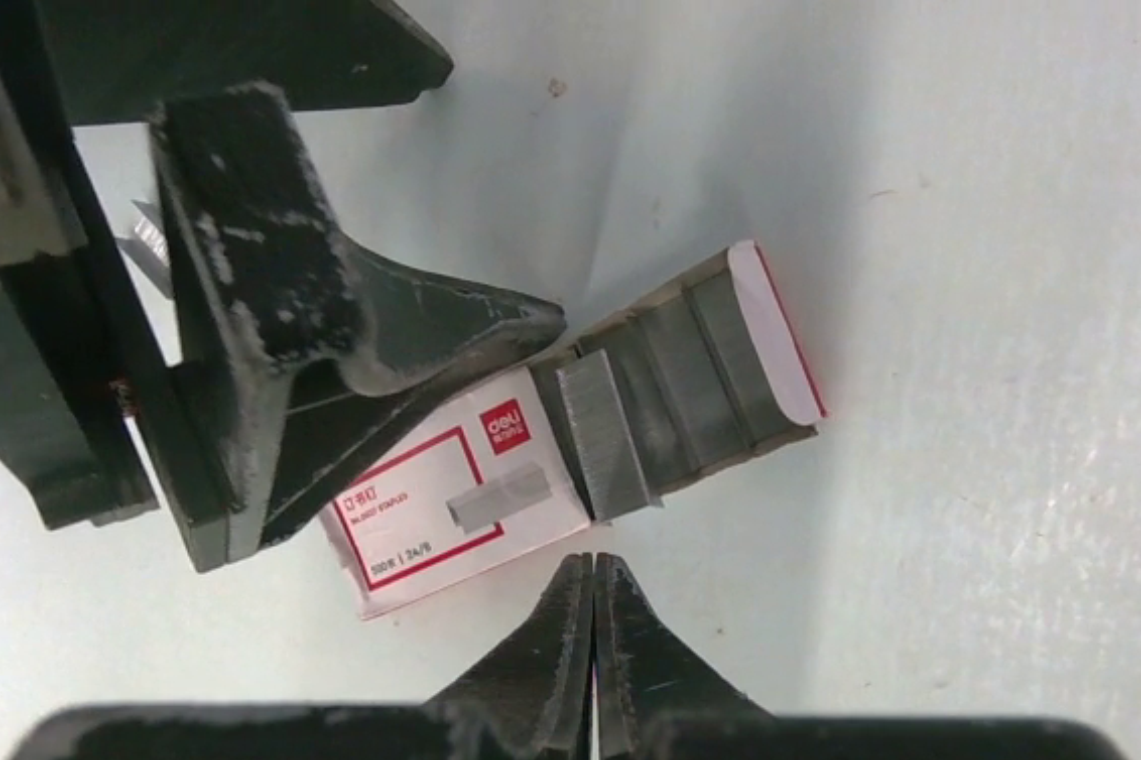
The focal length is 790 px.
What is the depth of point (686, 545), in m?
0.18
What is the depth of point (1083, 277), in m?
0.14
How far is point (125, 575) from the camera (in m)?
0.24
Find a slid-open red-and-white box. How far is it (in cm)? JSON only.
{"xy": [462, 513], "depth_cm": 18.3}
